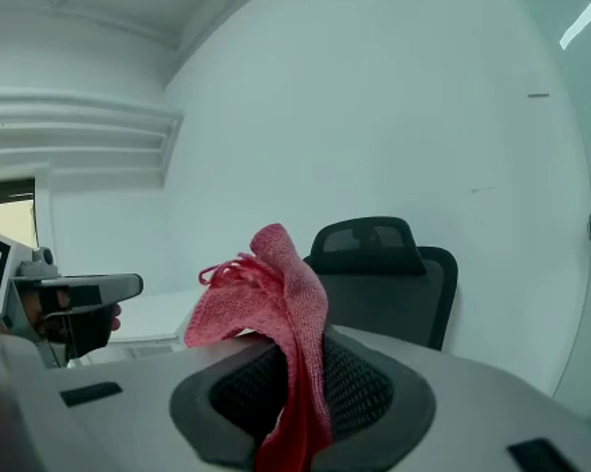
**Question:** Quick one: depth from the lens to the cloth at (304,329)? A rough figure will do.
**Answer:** Around 7 centimetres.

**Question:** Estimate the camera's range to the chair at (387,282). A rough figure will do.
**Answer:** Around 57 centimetres.

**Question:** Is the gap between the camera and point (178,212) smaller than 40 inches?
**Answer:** No.

